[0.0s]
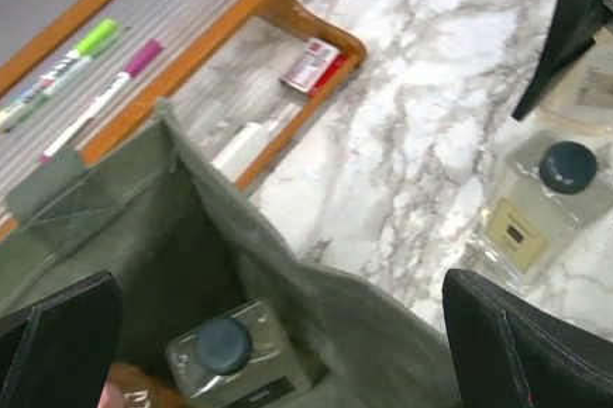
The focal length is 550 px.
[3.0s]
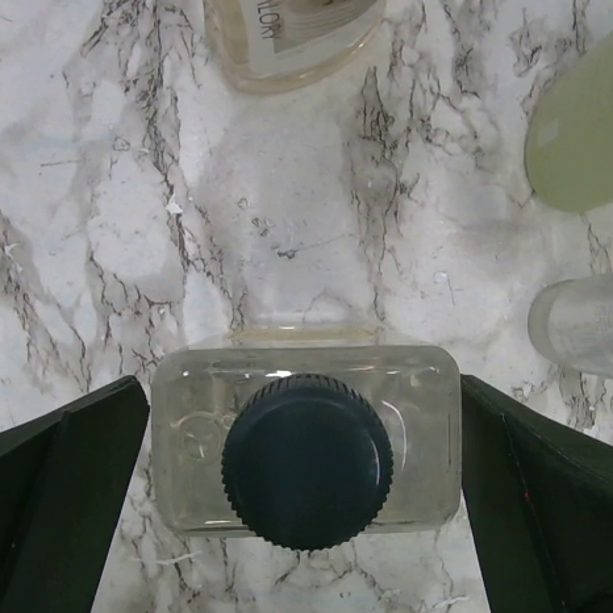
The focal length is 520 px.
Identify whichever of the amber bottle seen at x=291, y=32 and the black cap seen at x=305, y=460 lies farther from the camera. The amber bottle is farther.
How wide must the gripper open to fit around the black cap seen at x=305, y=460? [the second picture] That'd be about 3.4 cm.
